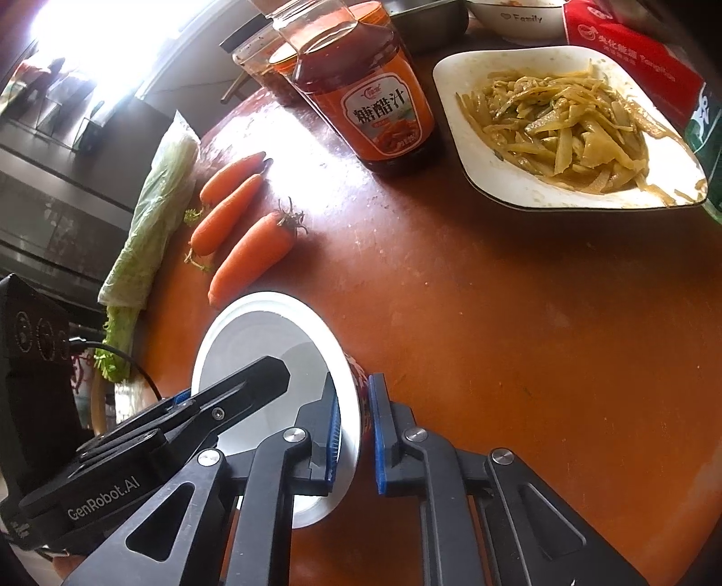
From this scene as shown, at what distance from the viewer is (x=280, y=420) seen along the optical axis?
0.152m

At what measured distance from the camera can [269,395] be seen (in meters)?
0.116

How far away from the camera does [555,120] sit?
0.100 m

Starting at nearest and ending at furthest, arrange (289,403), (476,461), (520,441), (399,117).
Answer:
1. (476,461)
2. (520,441)
3. (399,117)
4. (289,403)

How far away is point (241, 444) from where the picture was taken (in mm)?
134

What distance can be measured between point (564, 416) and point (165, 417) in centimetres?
16.5

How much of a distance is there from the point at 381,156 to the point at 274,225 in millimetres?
83

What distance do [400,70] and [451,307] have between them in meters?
0.127

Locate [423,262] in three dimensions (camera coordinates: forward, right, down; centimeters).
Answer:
(14.9, 3.7, -2.5)

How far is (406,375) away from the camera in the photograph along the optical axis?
138mm

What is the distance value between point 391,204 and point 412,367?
10.1 centimetres

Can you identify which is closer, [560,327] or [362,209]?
[560,327]

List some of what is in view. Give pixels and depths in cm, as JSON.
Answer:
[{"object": "sauce bottle", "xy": [379, 99], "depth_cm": 11.2}]

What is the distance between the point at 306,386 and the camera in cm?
15.3

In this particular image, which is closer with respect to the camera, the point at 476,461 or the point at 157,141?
the point at 476,461

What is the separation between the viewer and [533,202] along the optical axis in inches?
3.65

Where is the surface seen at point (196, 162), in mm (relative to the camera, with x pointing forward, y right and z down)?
(341, -250, -229)

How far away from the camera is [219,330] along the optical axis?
0.132 meters
